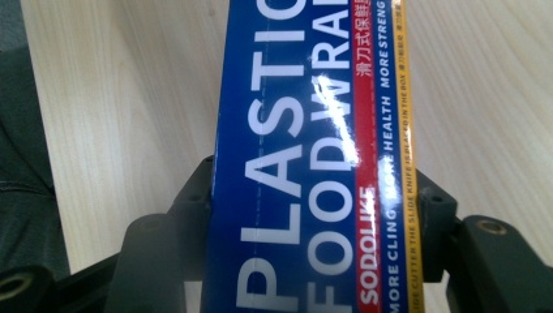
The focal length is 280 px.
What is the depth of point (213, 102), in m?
0.214
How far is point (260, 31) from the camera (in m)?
0.070
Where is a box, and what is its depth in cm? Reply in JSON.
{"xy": [313, 245], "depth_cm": 5.9}
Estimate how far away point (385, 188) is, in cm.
6.1
